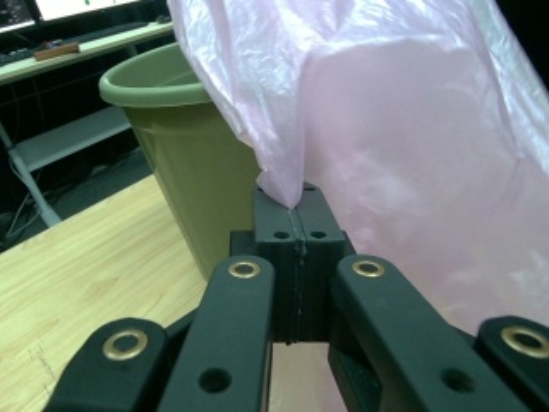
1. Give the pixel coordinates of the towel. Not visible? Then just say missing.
missing
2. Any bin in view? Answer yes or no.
Yes
